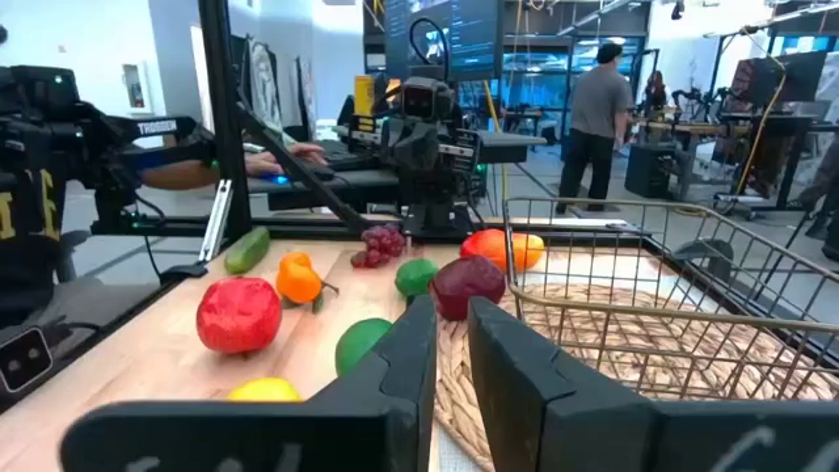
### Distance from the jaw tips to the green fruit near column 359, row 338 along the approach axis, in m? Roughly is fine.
0.20 m

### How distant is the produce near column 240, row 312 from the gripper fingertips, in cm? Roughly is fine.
34 cm

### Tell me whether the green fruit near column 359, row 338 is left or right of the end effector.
left

